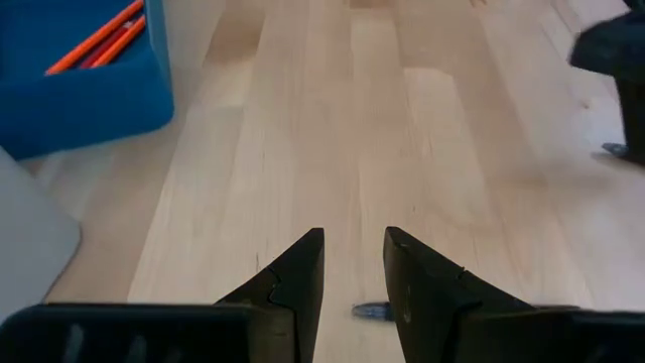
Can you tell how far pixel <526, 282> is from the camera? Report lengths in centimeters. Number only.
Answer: 20.3
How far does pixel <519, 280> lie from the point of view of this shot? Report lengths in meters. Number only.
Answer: 0.204
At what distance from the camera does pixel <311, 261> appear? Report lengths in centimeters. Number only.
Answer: 7.7
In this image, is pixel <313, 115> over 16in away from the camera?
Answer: no
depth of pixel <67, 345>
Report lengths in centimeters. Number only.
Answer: 3.6
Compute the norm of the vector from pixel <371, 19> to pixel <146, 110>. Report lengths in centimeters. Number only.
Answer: 24.6
